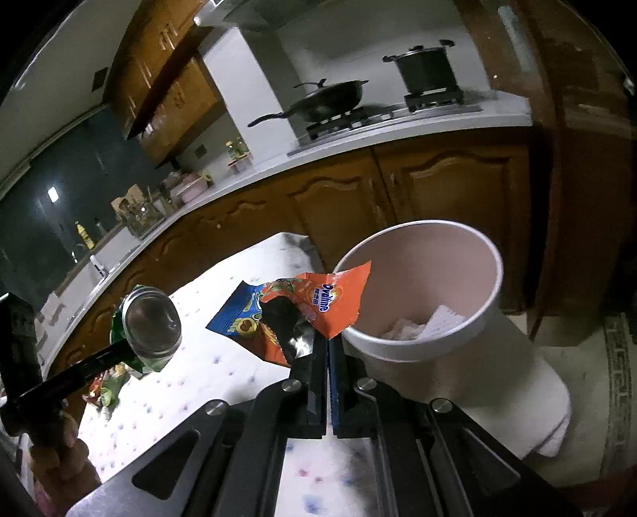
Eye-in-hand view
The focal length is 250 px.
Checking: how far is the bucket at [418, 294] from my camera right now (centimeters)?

37.0 cm.

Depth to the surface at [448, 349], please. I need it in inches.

7.0 in.

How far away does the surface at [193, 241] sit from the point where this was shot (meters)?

1.468 m.

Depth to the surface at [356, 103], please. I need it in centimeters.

78.0 cm.

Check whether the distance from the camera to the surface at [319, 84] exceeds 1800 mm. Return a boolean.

False

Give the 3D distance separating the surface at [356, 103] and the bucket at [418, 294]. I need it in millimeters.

808 mm.

